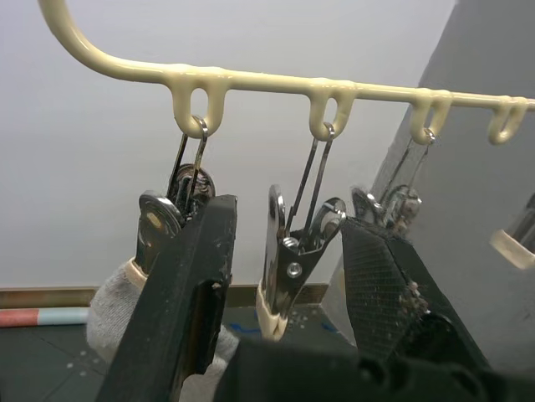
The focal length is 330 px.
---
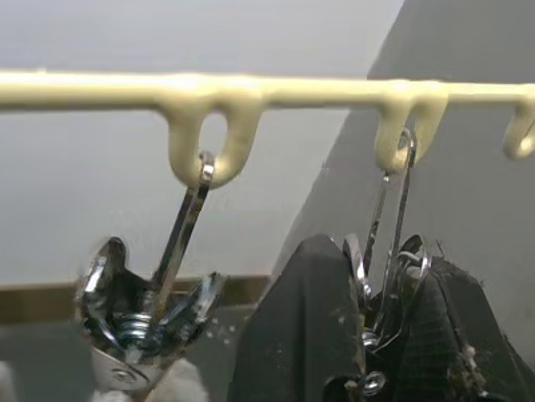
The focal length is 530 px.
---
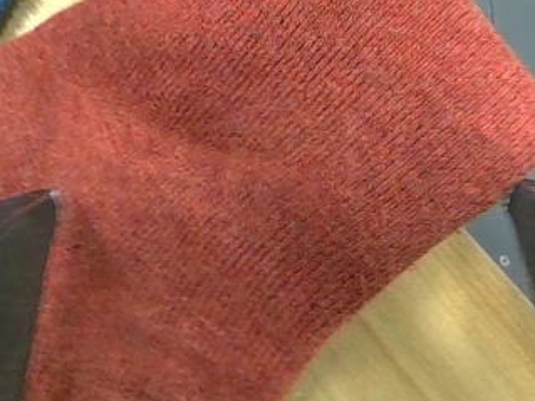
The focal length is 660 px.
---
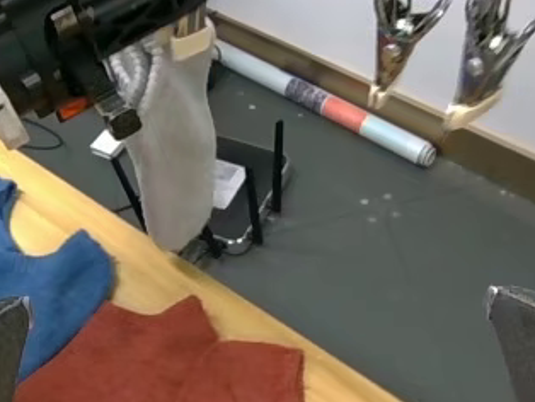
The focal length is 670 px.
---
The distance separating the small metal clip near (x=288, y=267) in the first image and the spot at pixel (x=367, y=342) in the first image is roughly forty-six millimetres.
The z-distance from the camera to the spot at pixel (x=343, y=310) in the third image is one hundred ten millimetres.
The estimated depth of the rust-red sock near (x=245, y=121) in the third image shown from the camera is one hundred nine millimetres.
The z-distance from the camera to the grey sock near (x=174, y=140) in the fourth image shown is three hundred sixty-five millimetres.
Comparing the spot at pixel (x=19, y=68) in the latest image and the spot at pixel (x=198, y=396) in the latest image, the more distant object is the spot at pixel (x=198, y=396) in the latest image.
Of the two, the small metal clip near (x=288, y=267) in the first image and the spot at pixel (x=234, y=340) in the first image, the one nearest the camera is the spot at pixel (x=234, y=340) in the first image.
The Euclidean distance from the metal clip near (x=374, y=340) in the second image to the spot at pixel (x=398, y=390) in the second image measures nine millimetres.
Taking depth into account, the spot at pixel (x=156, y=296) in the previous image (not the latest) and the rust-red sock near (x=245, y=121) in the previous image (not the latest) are thirty-two millimetres apart.
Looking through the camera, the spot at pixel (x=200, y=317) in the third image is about one hundred nine millimetres away.
